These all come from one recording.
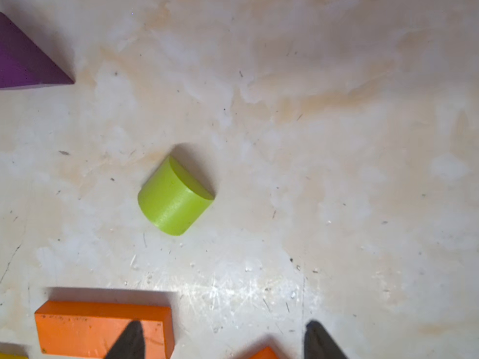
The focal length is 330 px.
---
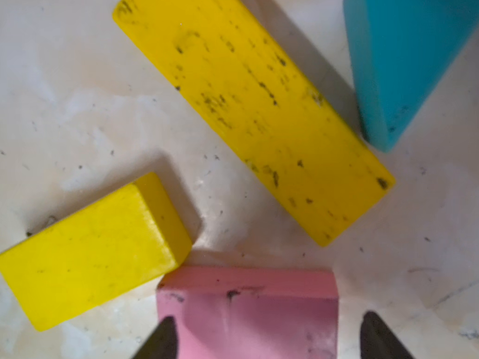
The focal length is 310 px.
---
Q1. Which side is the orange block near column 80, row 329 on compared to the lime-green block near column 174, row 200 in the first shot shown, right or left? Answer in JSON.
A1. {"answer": "left"}

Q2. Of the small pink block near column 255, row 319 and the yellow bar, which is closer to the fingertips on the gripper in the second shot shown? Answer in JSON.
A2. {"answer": "small pink block"}

